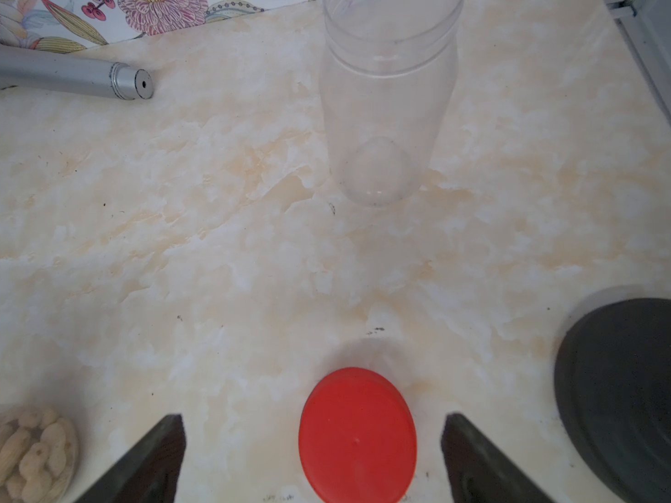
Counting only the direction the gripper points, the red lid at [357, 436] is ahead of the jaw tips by 5.0 centimetres.
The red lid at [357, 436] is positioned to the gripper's right.
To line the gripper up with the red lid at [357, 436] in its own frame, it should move 2.4 centimetres to the right and 7.0 centimetres down.
